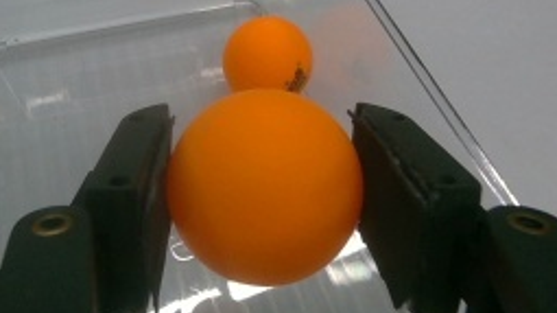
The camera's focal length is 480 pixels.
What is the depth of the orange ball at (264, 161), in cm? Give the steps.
Physical span: about 3.5 cm
Endpoints: (264, 90), (264, 283)
Span in the image = 283 - 90 = 193 px
Depth = focal length * physical span / span in the image = 480 * 3.5 / 193 = 8.7 cm
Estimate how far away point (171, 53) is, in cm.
24.9
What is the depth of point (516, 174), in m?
0.218
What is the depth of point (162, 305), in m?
0.181
